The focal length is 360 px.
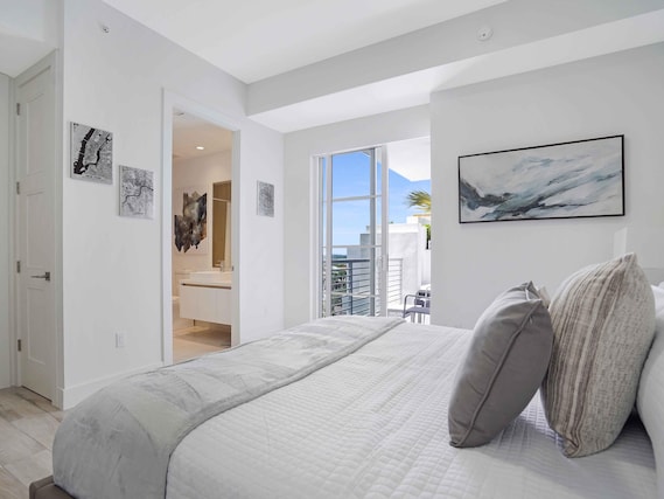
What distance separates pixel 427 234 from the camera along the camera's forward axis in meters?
5.98

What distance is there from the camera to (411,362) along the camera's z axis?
1.44m

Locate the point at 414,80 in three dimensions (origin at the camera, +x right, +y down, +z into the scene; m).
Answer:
(0.72, -1.47, 3.17)

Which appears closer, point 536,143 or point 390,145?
point 536,143

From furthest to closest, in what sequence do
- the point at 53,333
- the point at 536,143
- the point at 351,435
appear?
the point at 536,143 > the point at 53,333 > the point at 351,435

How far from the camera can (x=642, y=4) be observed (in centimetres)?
236

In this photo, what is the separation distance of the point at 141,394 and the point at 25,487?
47.0 inches

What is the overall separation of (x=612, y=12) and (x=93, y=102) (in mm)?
3582

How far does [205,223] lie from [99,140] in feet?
9.87

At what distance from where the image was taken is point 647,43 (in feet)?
8.73

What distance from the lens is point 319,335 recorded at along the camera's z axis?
67.7 inches

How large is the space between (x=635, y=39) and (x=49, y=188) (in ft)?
13.9

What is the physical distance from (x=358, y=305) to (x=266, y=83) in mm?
2649

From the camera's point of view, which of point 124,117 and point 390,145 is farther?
point 390,145

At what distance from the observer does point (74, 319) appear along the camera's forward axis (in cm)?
242

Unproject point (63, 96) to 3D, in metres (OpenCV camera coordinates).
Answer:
(-1.83, -1.04, 2.37)

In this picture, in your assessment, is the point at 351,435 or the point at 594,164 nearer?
the point at 351,435

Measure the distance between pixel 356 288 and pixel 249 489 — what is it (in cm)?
355

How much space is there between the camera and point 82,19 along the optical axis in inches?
96.9

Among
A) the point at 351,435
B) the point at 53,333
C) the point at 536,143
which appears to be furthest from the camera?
the point at 536,143

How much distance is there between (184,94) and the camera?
3.23 m

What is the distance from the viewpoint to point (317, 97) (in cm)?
350

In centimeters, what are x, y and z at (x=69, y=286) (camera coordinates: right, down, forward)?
(-180, 26, 239)
